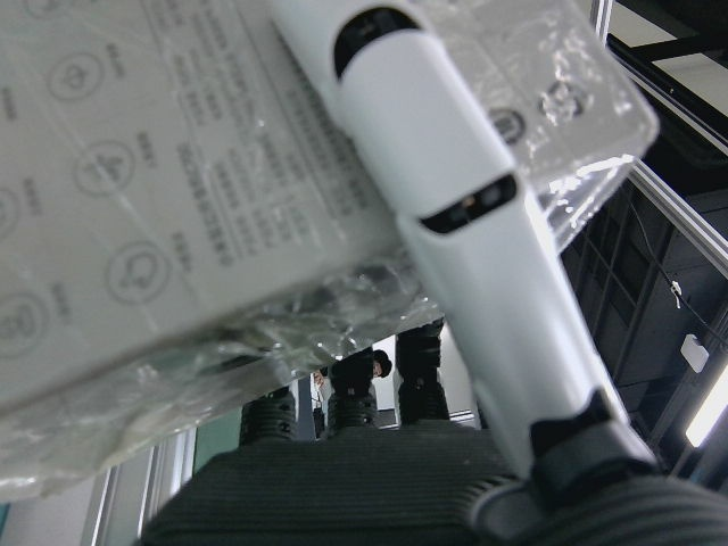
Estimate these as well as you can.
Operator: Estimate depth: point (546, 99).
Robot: Looks like 123 mm.
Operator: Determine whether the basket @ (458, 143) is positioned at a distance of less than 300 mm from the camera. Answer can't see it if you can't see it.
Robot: can't see it
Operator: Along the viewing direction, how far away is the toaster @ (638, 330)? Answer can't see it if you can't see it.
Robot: can't see it
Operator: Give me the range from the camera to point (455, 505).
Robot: 113 mm or so.
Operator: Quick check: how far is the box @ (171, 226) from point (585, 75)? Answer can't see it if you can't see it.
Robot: My estimate is 107 mm.
